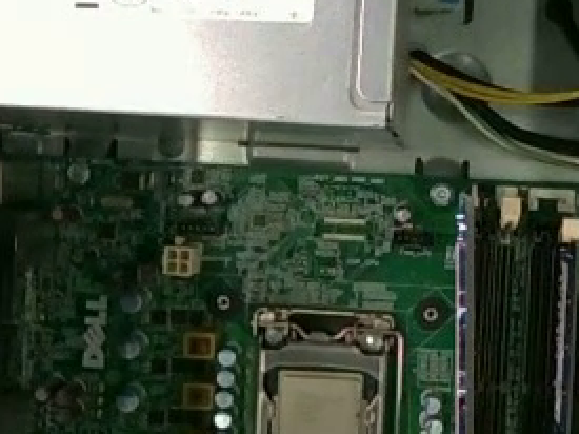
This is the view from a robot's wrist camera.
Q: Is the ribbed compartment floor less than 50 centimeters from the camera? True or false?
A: Not visible
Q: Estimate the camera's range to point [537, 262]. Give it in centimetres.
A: 28.6 centimeters
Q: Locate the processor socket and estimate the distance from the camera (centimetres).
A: [318, 422], 30.1 centimeters
